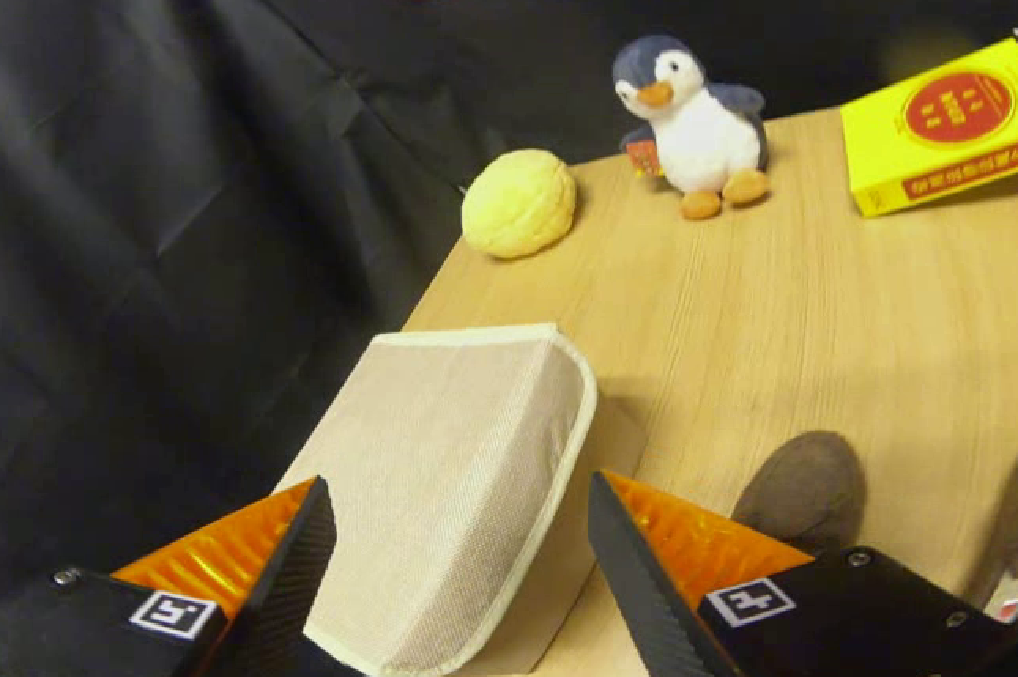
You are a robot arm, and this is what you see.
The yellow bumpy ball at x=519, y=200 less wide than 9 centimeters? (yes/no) No
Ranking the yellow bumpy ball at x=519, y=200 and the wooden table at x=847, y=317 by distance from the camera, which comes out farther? The yellow bumpy ball
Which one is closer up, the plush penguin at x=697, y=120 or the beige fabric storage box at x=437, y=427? The beige fabric storage box
